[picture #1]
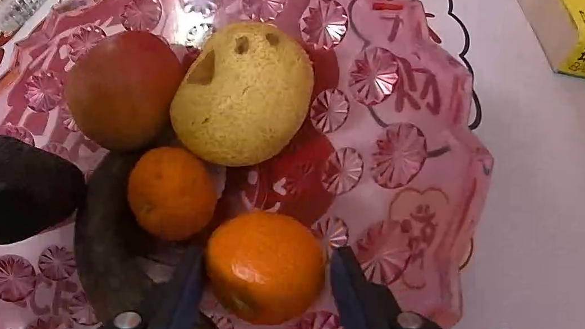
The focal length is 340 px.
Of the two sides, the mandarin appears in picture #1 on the left.
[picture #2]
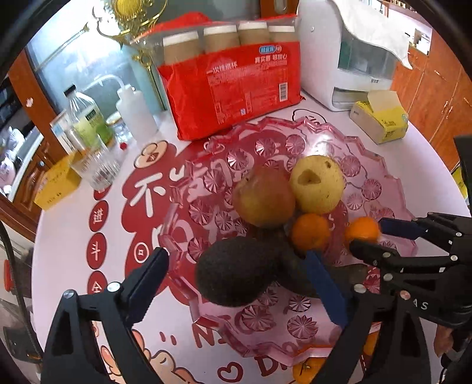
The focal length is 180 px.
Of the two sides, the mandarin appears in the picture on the right.
